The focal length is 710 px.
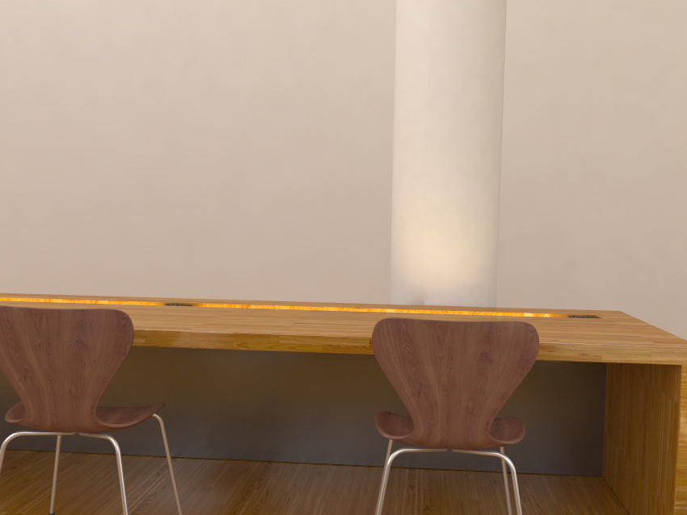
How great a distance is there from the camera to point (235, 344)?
193 cm

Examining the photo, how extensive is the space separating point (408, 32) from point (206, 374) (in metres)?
1.49

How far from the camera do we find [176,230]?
4548mm

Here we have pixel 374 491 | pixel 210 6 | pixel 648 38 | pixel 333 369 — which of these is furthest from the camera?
pixel 210 6

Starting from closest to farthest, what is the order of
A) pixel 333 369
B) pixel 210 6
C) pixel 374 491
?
pixel 374 491 < pixel 333 369 < pixel 210 6

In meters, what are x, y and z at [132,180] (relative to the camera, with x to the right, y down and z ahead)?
(-1.33, -0.49, 4.57)

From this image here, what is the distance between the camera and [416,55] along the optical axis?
2.65 metres

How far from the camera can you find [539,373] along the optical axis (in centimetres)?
256

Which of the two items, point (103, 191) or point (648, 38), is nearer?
point (648, 38)

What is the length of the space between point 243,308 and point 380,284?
2.07 meters

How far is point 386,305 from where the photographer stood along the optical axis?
2596mm

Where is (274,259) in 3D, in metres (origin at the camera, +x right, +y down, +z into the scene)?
(-0.43, 0.02, 4.49)

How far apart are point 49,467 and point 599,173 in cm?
332

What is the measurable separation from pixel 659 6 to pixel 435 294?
2680mm

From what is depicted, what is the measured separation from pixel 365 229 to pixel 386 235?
131 mm

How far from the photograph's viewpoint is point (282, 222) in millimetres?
4470

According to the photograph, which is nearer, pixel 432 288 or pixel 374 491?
pixel 374 491

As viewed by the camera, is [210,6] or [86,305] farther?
[210,6]

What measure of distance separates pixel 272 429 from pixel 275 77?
2486 millimetres

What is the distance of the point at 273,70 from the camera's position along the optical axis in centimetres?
443

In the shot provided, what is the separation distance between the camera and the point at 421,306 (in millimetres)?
2589

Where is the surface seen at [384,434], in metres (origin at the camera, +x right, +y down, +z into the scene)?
(0.10, 0.44, 1.75)

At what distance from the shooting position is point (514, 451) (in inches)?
102
